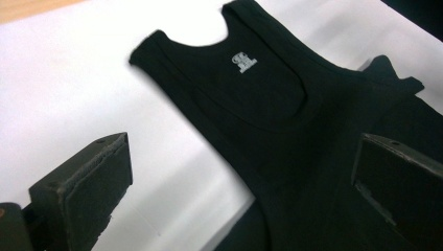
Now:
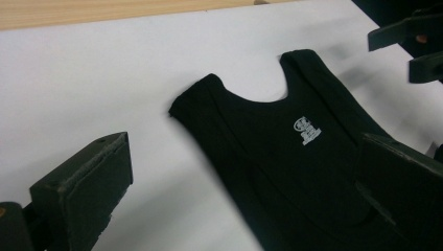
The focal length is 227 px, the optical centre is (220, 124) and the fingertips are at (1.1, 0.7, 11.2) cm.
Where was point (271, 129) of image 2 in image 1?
[211, 64]
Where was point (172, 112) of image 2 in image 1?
[132, 61]
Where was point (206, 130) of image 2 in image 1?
[158, 70]
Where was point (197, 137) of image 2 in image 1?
[152, 75]
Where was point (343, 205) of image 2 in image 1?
[273, 109]
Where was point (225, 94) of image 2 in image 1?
[170, 45]
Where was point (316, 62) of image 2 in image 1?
[253, 7]
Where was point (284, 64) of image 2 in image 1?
[225, 13]
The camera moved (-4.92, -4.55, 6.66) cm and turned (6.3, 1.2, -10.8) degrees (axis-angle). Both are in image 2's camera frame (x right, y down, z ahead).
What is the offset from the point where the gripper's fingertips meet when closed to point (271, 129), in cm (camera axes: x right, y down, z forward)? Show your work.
Same point in image 1: (211, 64)
Lens distortion: small
With the camera's turn undone = (211, 64) rotated by (-6.3, -1.2, 10.8) degrees = (215, 89)
Parallax in x = 215 - 271 = -56 px
Pixels from centre = 215 - 220 = -5 px
Depth = (focal length * move right - pixels from centre * move ahead) / parallax = (227 * (-4.92) - (-5) * 6.66) / (-56) = (-1116.84 - (-33.3)) / (-56) = -1083.54 / (-56) = 19.3 cm
Right of the camera = (x - centre x) * depth / focal length = (271 - 220) * 19.3 / 227 = 4.3 cm
Down from the camera = (y - centre y) * depth / focal length = (129 - 124) * 19.3 / 227 = 0.4 cm
Offset = (right, down, depth) - fingertips = (4.3, 0.4, 19.3) - (1.1, 0.7, 11.2) = (3.2, -0.3, 8.1) cm
Between the fingers? no
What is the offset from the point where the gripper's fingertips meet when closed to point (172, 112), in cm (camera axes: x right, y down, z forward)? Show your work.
Same point in image 1: (132, 61)
Lens distortion: small
With the camera's turn undone = (132, 61) rotated by (-6.3, -1.2, 10.8) degrees = (140, 71)
Parallax in y = 71 - 112 = -41 px
Pixels from centre = 71 - 124 = -53 px
Depth = (focal length * move down - pixels from centre * move ahead) / parallax = (227 * (-4.55) - (-53) * 6.66) / (-41) = (-1032.85 - (-352.98)) / (-41) = -679.87 / (-41) = 16.6 cm
Right of the camera = (x - centre x) * depth / focal length = (172 - 220) * 16.6 / 227 = -3.5 cm
Down from the camera = (y - centre y) * depth / focal length = (112 - 124) * 16.6 / 227 = -0.9 cm
Offset = (right, down, depth) - fingertips = (-3.5, -0.9, 16.6) - (1.1, 0.7, 11.2) = (-4.6, -1.6, 5.4) cm
Between the fingers? no
